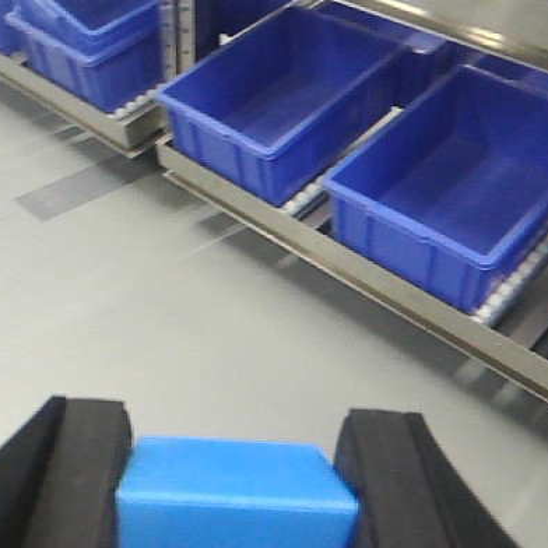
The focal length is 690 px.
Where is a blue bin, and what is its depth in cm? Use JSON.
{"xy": [452, 192], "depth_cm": 141.6}
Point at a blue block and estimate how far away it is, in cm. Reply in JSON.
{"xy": [235, 530], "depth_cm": 10.1}
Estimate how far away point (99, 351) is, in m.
1.420
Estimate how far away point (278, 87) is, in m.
1.717
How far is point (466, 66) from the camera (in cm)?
141.2
